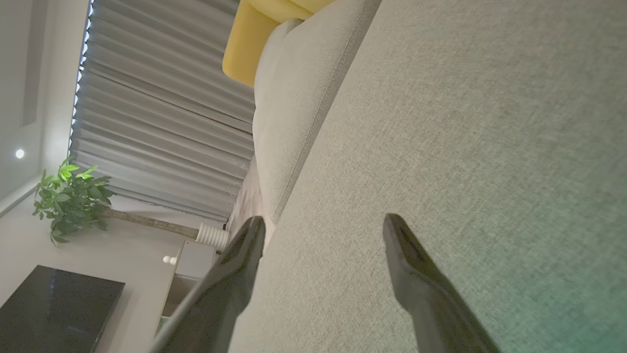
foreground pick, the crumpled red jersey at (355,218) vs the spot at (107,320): No crumpled red jersey in this image.
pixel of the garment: Garment not found.
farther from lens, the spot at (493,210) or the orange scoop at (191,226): Orange scoop not found.
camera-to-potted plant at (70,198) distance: 2.92 m.
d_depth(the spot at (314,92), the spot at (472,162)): 0.46 m.
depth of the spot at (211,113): 3.68 m.
